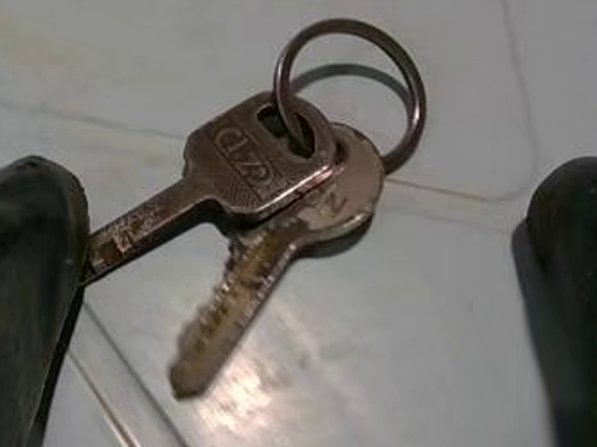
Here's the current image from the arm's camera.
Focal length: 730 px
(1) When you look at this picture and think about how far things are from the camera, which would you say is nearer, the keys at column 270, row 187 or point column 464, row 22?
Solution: the keys at column 270, row 187
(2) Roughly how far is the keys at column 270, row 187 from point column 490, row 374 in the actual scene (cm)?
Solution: 3.9cm
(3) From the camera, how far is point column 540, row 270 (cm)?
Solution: 10.7cm
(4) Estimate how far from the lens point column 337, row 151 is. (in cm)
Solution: 10.8cm
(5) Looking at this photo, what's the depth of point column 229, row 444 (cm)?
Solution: 9.3cm
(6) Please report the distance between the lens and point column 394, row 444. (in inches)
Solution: 3.8in
